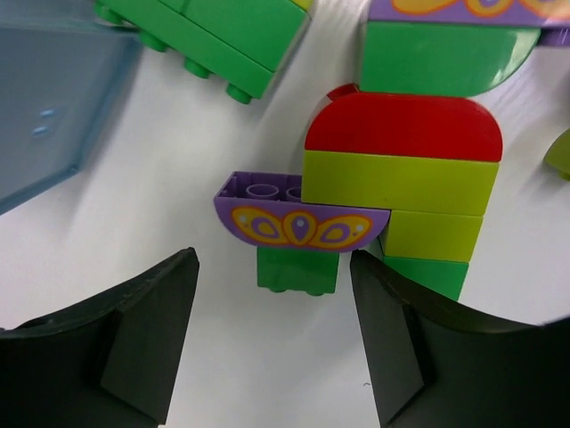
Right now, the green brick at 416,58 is 0.093 m from the gripper tips.
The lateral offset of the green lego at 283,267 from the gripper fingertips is 0.005 m right.
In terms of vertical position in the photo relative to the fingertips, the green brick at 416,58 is further up.
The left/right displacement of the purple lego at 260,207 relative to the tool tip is 0.002 m left.
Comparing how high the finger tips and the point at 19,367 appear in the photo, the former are higher.
